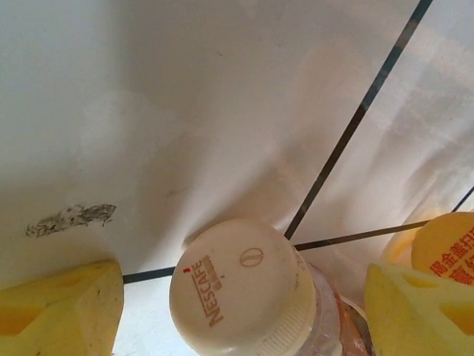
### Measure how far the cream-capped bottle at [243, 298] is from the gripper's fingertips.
0.015 m.

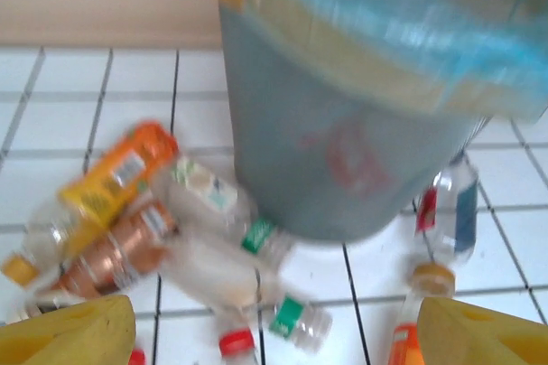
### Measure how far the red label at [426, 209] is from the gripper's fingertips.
0.341 m.

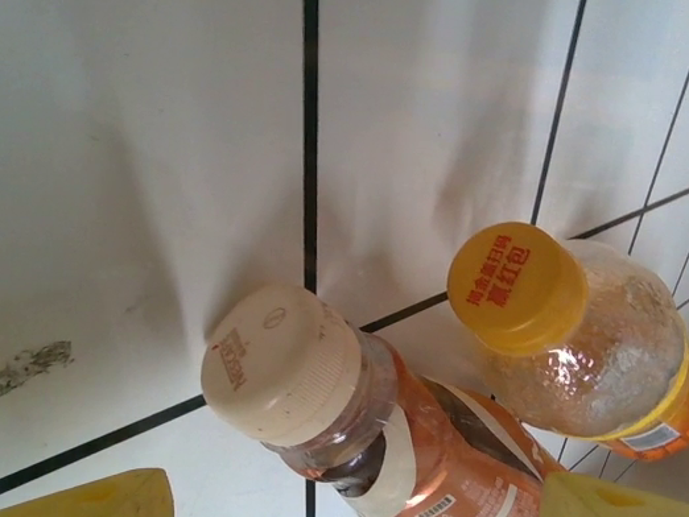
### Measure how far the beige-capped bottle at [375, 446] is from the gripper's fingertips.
0.022 m.

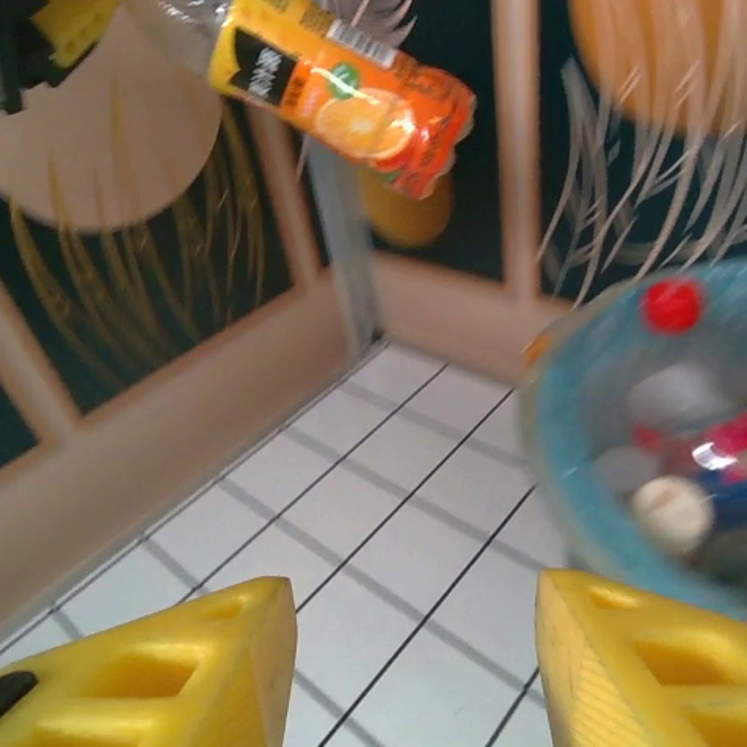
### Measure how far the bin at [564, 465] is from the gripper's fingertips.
0.191 m.

